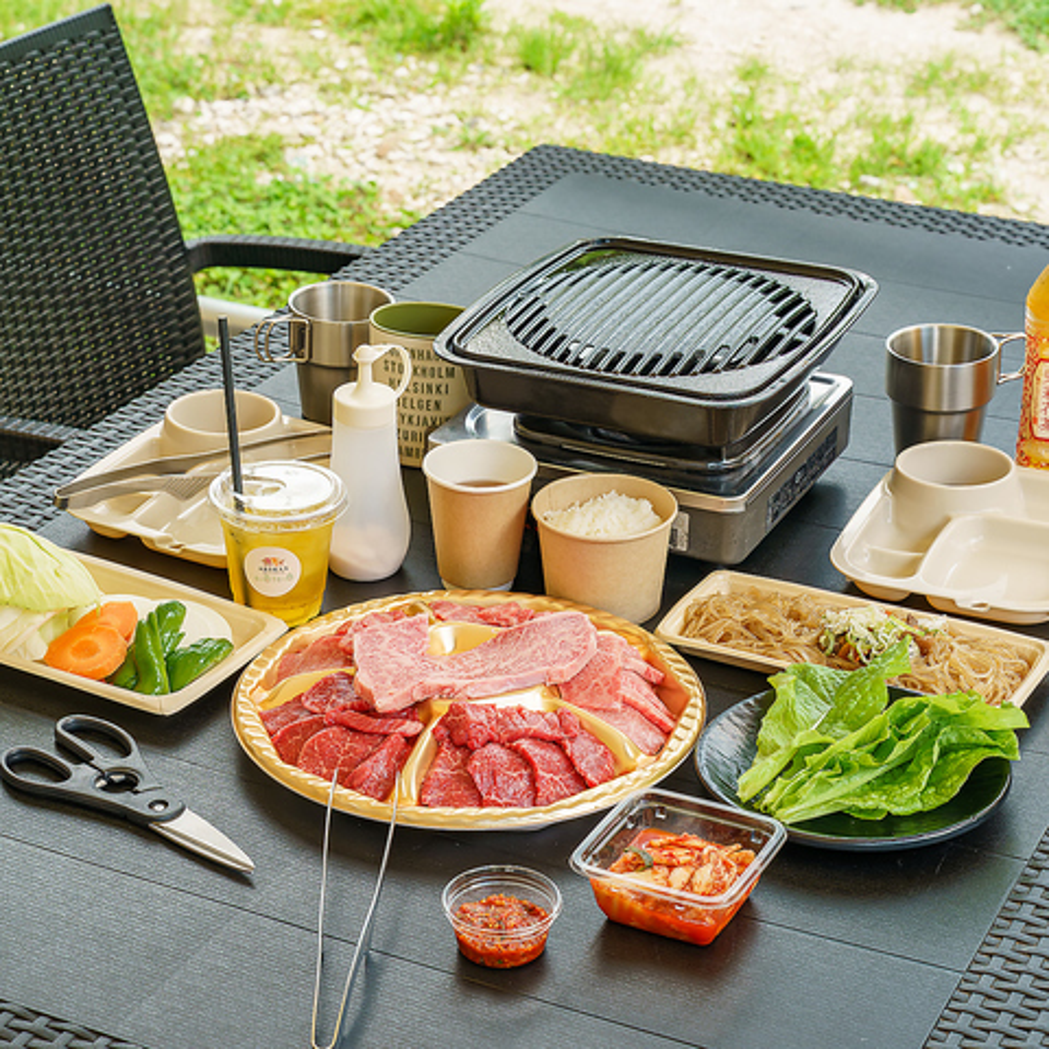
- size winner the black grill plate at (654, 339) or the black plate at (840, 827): The black grill plate
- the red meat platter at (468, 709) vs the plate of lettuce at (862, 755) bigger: The red meat platter
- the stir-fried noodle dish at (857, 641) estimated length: 0.24 metres
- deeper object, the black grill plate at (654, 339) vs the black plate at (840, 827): The black grill plate
